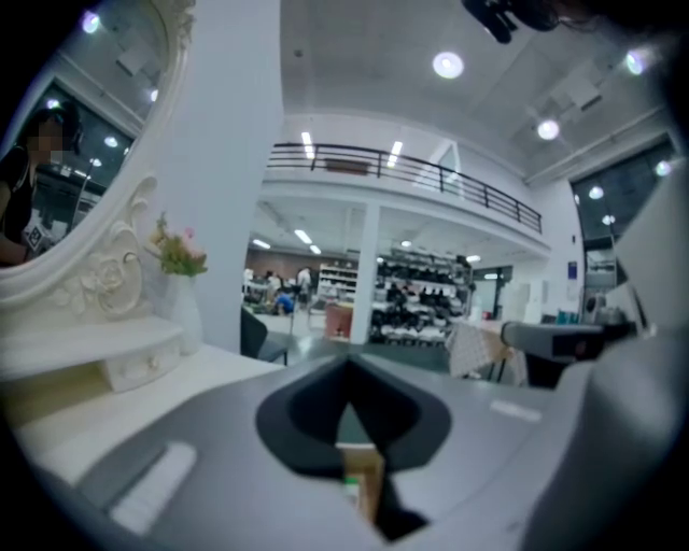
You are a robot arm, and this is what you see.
Input: How far is the spot at pixel (332, 196) from me, looking through this camera in metres?
Output: 2.52 m.
Input: camera to the spot at pixel (317, 203) longer than camera to the spot at pixel (300, 177)? True or false?
Output: True.
Input: What's the straight distance from the spot at pixel (317, 203) over to the spot at pixel (459, 335) in metres?
Output: 2.95 m.
Input: Camera distance of the spot at pixel (459, 335) in metres?
Output: 1.41 m.
